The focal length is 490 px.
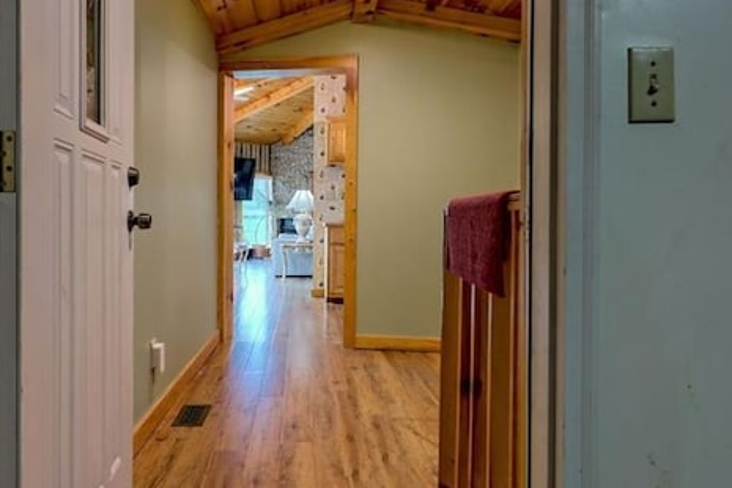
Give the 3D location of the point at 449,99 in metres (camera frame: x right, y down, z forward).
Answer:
(0.59, -1.04, 3.54)

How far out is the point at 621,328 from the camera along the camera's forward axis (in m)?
0.71

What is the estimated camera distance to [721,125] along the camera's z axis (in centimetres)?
70

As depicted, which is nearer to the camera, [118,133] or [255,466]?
[118,133]

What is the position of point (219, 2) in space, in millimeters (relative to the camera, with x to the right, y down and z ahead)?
(-901, -1485, 2869)

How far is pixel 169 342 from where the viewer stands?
7.69 feet

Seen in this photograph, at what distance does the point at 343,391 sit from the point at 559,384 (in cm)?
207

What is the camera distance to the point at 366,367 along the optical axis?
10.2ft

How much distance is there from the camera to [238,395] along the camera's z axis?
2497 millimetres

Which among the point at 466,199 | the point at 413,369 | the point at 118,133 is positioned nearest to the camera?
the point at 466,199

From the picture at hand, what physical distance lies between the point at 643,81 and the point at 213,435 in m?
1.99

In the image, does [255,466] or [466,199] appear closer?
[466,199]

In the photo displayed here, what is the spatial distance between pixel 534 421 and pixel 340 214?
4815mm

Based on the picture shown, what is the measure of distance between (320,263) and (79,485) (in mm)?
4703

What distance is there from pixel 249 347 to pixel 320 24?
235 cm

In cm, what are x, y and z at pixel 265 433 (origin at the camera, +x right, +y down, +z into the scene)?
(-44, 81, 209)

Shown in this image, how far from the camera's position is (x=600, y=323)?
2.31ft

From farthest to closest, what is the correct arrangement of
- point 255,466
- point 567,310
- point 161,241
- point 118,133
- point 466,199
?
point 161,241 → point 255,466 → point 118,133 → point 466,199 → point 567,310

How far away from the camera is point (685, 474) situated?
723 millimetres

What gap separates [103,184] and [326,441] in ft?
4.53

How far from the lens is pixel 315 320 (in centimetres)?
436

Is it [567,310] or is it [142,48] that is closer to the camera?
[567,310]

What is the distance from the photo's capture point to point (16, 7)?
2.50 ft
